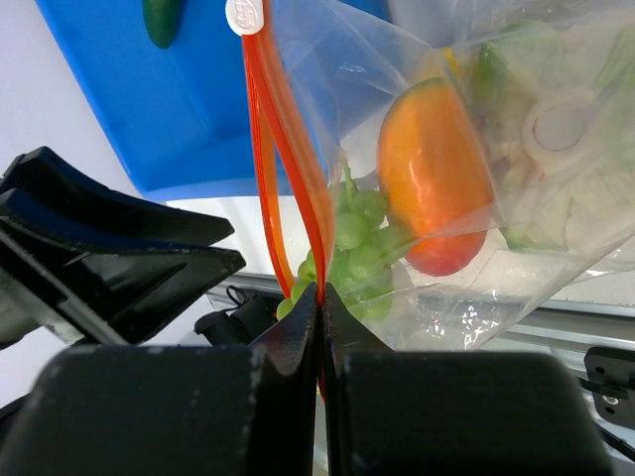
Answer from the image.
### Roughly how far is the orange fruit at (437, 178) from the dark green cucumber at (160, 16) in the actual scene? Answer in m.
About 0.409 m.

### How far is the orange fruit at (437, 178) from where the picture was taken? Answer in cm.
The depth is 21.2 cm.

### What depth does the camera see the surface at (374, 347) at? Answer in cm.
Around 8.3 cm.

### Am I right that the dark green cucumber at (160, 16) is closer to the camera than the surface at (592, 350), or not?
no

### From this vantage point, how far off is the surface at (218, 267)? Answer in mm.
That's 242 mm.

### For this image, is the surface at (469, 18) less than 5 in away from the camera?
no

